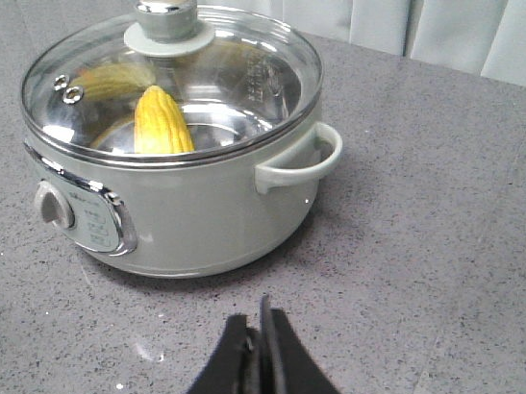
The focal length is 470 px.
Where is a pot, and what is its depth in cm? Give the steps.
Position in the image: (201, 211)
Opposite edges: (31, 161), (320, 114)
Size in the image = sqrt((320 - 31)^2 + (161 - 114)^2) = 293 px
Physical size ≈ 21.4 cm
Depth = focal length * physical size / size in the image = 470 * 21.4 / 293 = 34.3 cm
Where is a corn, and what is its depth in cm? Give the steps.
Position in the image: (161, 130)
Opposite edges: (135, 119), (184, 119)
Size in the image = 184 - 135 = 49 px
Physical size ≈ 4.3 cm
Depth = focal length * physical size / size in the image = 470 * 4.3 / 49 = 41.2 cm
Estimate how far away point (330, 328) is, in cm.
37.1
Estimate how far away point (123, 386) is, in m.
0.341
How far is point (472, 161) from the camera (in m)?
0.514
